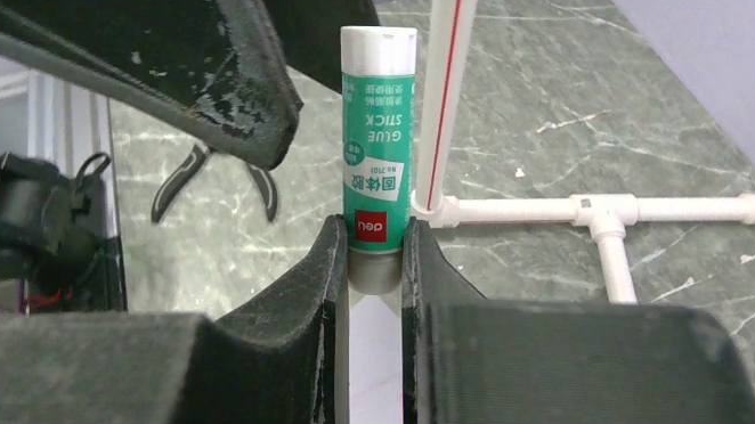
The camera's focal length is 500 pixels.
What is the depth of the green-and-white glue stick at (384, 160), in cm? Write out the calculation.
Physical size ≈ 1.8 cm
Edge pixels: (343, 160), (411, 160)
Size in pixels = 411 - 343 = 68 px
Depth = focal length × physical size / size in pixels = 500 × 1.8 / 68 = 13.2 cm
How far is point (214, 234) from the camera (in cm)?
52.2
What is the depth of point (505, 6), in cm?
71.8
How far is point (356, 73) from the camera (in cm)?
12.4
